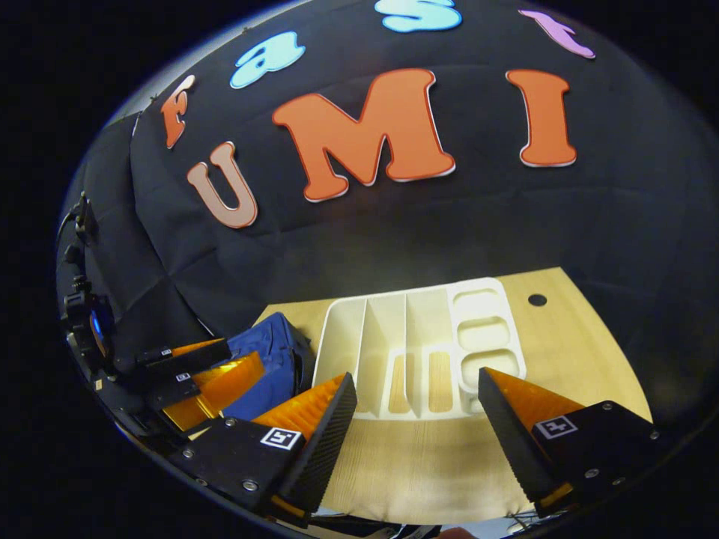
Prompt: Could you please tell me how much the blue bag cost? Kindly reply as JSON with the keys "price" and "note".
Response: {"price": null, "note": "The price of the blue bag can't be told from the photo."}

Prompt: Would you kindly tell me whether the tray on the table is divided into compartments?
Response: Yes, it is.

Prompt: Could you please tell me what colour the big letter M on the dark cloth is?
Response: Orange

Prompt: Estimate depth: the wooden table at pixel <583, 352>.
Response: 299 millimeters

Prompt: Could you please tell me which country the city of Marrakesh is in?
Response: Marrakesh is in Morocco.

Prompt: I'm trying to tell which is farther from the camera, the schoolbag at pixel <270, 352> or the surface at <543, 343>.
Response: The schoolbag at pixel <270, 352>

